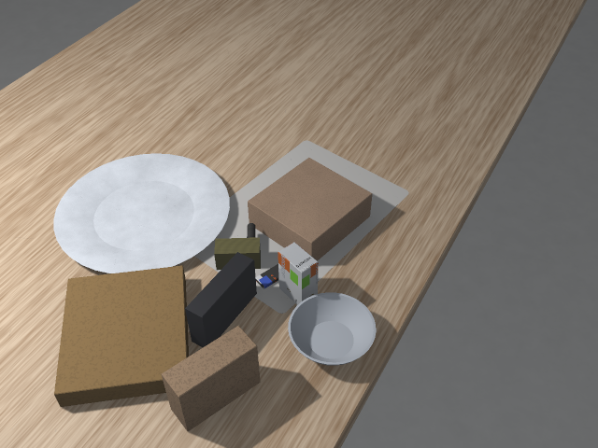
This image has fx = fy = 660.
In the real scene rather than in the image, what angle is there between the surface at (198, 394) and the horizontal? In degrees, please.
90 degrees

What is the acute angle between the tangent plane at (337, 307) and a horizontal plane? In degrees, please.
51 degrees

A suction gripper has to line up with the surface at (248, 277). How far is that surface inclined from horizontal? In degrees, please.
90 degrees

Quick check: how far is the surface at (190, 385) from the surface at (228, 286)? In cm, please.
14.6 cm

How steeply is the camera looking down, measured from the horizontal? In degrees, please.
45 degrees

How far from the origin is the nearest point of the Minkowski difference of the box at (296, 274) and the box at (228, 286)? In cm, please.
3.1 cm

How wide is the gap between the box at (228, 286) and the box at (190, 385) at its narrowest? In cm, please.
4.0 cm

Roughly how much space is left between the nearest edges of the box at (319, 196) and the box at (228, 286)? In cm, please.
8.6 cm

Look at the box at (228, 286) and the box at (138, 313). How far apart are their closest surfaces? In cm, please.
0.4 cm

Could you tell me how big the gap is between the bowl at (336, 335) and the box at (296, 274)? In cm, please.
0.8 cm

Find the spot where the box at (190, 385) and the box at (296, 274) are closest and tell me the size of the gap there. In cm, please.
10.9 cm

